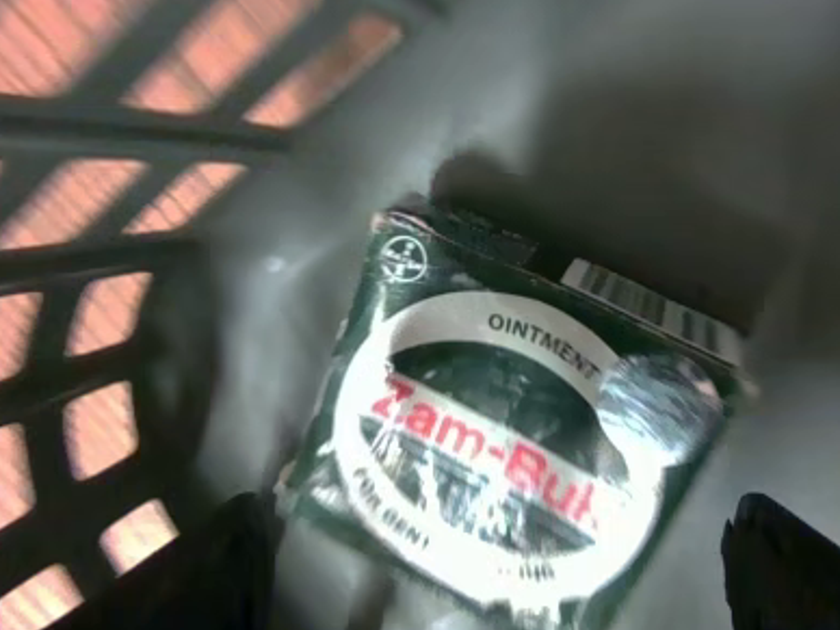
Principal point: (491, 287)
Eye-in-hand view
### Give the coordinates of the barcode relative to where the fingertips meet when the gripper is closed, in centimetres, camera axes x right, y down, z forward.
(3.2, -2.8, 2.1)

